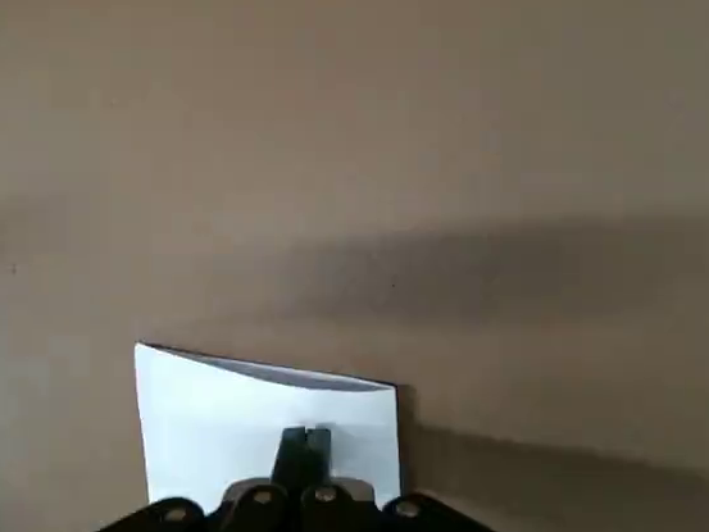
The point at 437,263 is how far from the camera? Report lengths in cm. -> 15.1 cm from the camera.
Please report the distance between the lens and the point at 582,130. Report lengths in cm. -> 12.7 cm, roughly.
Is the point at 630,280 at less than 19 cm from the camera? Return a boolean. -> true
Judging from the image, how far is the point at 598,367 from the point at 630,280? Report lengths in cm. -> Roughly 2.4 cm in a straight line.
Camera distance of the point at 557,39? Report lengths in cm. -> It's roughly 12.8 cm from the lens.
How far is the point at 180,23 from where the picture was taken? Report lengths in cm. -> 20.4 cm.
